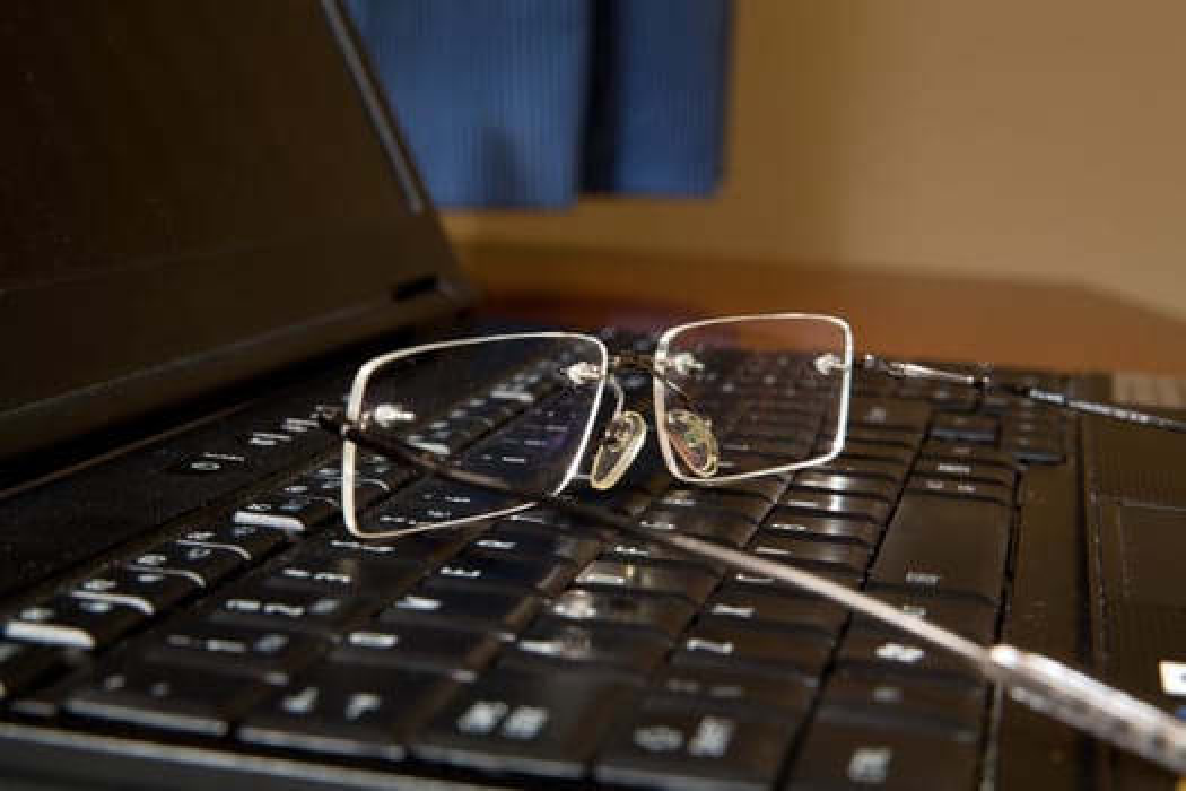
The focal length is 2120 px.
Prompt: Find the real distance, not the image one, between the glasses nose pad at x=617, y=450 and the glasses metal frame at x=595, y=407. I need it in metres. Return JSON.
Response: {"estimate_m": 0.015}

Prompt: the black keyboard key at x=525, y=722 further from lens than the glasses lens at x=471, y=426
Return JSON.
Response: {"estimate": false}

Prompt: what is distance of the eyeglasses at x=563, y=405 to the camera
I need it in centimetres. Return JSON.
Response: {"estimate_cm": 41.2}

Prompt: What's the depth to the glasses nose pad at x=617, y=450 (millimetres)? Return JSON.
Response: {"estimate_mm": 397}

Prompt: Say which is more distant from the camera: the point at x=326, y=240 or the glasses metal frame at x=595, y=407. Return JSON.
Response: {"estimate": "point at x=326, y=240"}

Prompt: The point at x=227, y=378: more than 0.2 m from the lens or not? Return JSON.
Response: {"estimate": true}

